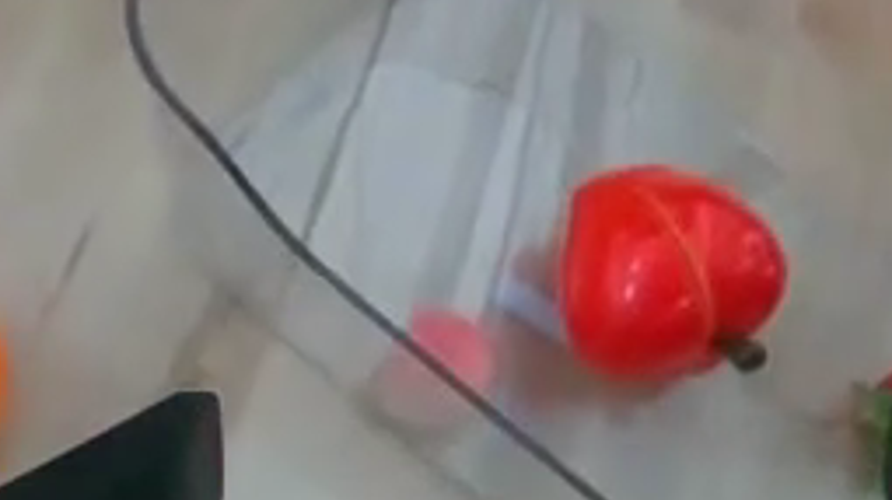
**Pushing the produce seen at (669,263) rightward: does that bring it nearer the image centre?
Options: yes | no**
no

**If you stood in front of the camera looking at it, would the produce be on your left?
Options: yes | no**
yes

